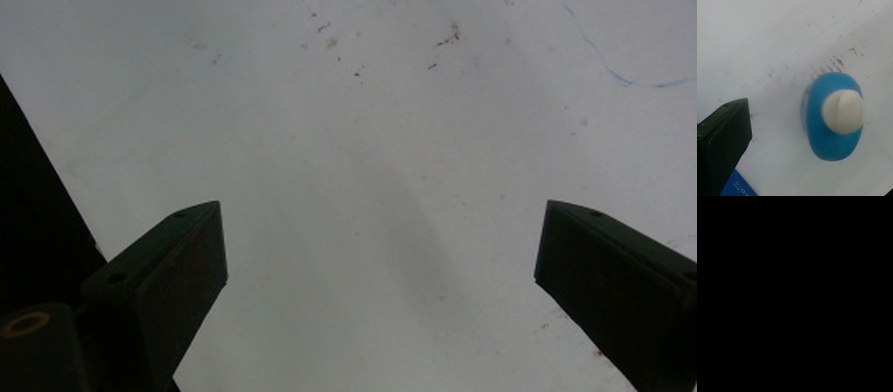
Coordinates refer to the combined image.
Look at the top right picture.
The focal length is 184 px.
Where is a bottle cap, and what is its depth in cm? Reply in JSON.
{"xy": [843, 111], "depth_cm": 12.4}
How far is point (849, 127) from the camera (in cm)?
12.8
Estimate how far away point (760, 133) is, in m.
0.307
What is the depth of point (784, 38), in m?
0.317
